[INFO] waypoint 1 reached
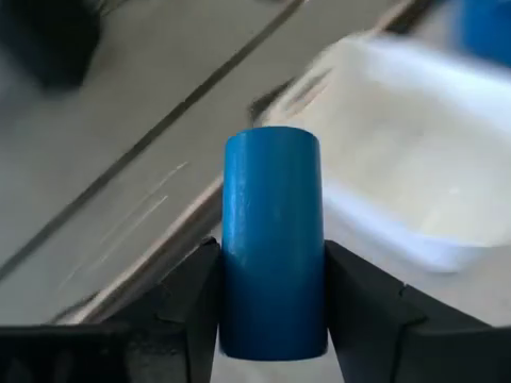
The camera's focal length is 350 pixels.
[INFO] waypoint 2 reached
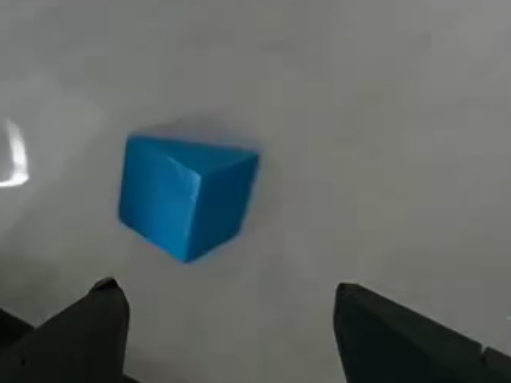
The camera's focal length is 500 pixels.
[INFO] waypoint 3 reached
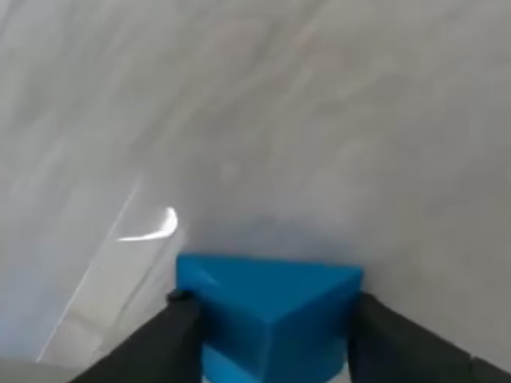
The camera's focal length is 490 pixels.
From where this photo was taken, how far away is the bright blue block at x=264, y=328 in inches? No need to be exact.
Approx. 4 inches.

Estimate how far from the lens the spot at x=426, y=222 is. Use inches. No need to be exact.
Approx. 4 inches.

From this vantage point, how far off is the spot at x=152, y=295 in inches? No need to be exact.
Approx. 5 inches.

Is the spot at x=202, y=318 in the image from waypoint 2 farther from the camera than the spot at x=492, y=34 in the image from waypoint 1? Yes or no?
No.

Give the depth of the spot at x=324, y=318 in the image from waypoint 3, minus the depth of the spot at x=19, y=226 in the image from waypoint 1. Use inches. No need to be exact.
-58 inches.

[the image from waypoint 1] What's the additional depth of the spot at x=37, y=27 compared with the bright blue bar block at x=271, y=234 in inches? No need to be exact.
Approx. 62 inches.

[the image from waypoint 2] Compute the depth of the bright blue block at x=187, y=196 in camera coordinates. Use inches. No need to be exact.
Approx. 6 inches.

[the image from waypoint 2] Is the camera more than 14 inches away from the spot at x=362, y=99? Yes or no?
No.

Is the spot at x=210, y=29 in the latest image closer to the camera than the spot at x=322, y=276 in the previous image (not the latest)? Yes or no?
Yes.

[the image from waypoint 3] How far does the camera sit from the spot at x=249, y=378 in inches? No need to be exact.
Approx. 4 inches.

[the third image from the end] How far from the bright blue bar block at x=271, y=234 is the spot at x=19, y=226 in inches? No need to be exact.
Approx. 74 inches.

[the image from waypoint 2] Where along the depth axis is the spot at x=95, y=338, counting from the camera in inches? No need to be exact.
Approx. 3 inches.

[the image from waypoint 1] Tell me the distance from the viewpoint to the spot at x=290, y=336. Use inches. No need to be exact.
Approx. 3 inches.

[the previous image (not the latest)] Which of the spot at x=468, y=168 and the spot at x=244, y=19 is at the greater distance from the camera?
The spot at x=468, y=168.

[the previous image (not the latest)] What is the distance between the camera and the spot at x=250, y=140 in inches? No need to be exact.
Approx. 6 inches.

